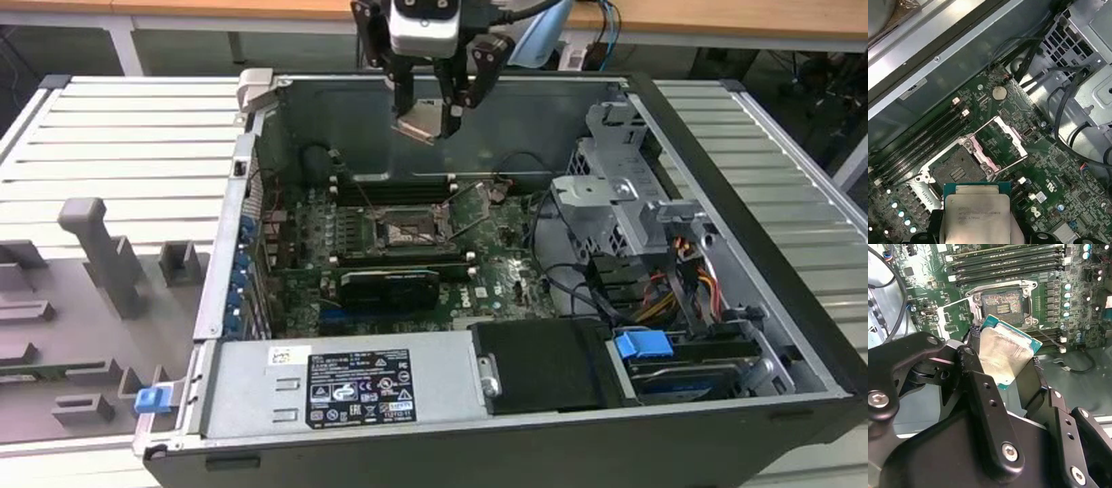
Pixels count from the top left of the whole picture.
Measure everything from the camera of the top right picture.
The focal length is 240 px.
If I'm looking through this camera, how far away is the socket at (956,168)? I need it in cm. 31.7 centimetres.
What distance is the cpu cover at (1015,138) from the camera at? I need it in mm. It's about 282 millimetres away.
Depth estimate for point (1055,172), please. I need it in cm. Looks like 33.2 centimetres.
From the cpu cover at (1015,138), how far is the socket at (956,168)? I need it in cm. It comes to 9.2 centimetres.
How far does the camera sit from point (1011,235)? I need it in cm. Approximately 15.1 centimetres.
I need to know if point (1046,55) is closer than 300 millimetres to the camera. no
